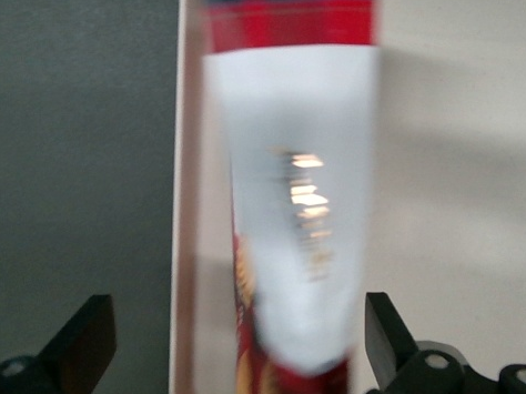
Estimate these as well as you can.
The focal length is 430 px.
Straight-line range from the fingertips to the thin dark-red-and-white cardboard cookie box at (293, 188): three inches.
